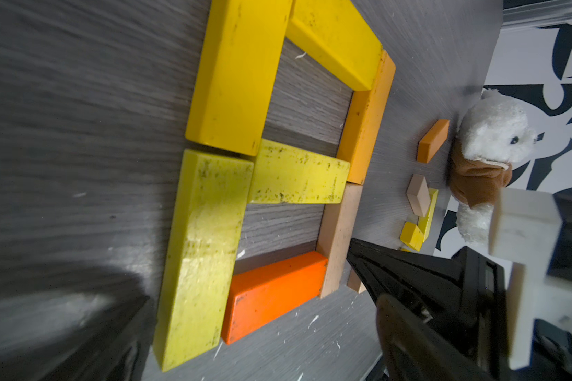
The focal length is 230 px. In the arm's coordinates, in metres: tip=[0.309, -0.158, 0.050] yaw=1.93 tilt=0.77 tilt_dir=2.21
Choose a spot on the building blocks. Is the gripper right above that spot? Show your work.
Building blocks: at (206, 238)
Spot straight below the gripper: (228, 282)
Offset right in the picture ≈ -0.010 m
Offset up in the picture ≈ 0.026 m
Picture right, in the arm's axes = (cos(yaw), sin(yaw)) = (cos(1.93), sin(1.93)) = (-0.352, 0.936)
Picture up, in the arm's axes = (-sin(yaw), cos(yaw)) = (-0.936, -0.352)
Move = offset right · picture right + offset up · picture up = -0.010 · (-0.352, 0.936) + 0.026 · (-0.936, -0.352) = (-0.021, -0.019) m
New position = tip + move = (0.309, -0.158) + (-0.021, -0.019) = (0.288, -0.177) m
Distance to move = √((-0.021)² + (-0.019)²) = 0.028 m
Lined up (within 0.02 m)? 0.028 ≥ 0.02, so no
